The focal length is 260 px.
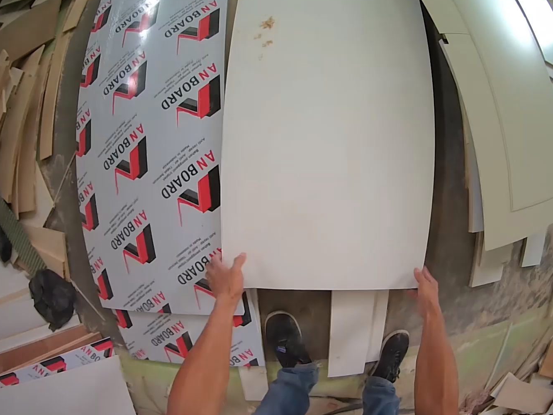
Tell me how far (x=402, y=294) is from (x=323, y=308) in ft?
0.804

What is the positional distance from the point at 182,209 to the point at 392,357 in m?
0.754

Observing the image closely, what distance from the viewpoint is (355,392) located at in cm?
71.1

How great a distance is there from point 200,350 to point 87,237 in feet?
1.889

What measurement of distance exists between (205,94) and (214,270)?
0.421 meters

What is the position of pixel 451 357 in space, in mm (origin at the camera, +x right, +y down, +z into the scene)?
(304, 254, 311)

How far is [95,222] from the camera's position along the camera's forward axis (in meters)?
0.629

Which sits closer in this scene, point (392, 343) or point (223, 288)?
point (223, 288)

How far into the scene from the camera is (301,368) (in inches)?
23.49

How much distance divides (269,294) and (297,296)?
0.263ft

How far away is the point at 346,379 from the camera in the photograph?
0.705 metres

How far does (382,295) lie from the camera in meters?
0.649

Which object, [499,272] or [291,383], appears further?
[499,272]

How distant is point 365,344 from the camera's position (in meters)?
0.660

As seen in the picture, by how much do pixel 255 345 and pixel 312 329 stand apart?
17.7 centimetres

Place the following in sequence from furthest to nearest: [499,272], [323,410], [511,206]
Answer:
[323,410] → [499,272] → [511,206]

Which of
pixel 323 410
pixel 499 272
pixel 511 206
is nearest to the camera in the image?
pixel 511 206

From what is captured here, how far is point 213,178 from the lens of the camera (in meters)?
0.601

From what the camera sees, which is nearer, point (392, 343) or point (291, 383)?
point (291, 383)

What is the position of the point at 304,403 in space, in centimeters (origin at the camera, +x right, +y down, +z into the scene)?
(6.3, 49.7, 51.2)

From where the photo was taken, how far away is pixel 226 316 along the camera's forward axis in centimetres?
44.2

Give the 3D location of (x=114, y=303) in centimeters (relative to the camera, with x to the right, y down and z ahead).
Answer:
(-52.5, 28.6, 65.8)

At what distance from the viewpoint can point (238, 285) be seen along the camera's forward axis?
1.635 ft
